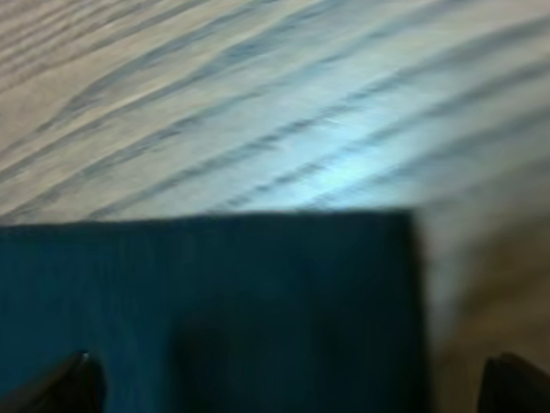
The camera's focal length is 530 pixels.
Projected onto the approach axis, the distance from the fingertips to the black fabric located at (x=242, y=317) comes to one inch.
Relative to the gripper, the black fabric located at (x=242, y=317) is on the left.
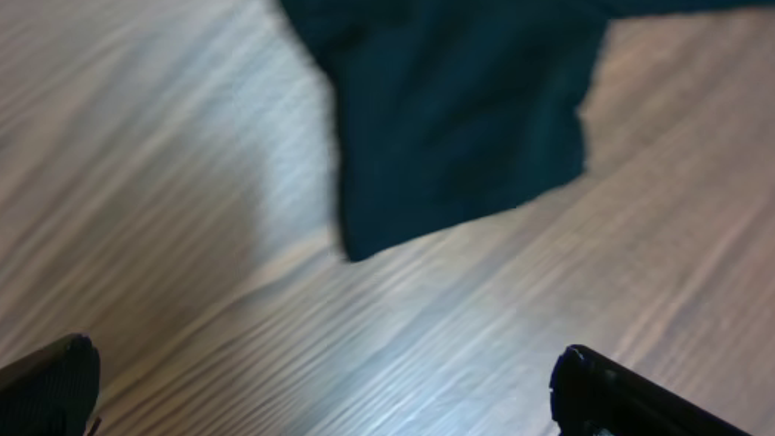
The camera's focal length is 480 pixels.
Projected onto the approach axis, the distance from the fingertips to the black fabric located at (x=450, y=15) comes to eight inches.
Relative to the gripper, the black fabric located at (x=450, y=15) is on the right.
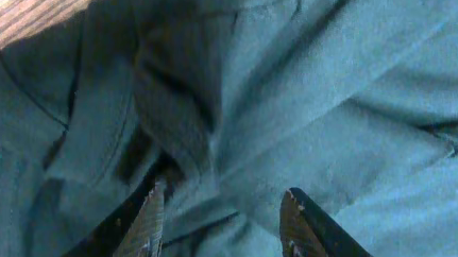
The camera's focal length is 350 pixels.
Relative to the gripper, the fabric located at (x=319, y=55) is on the right.
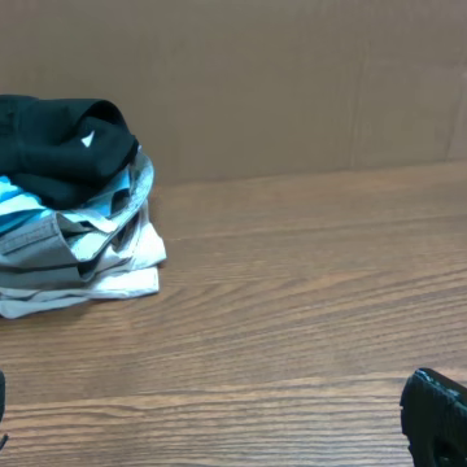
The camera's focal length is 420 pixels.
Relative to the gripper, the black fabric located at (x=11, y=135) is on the left.
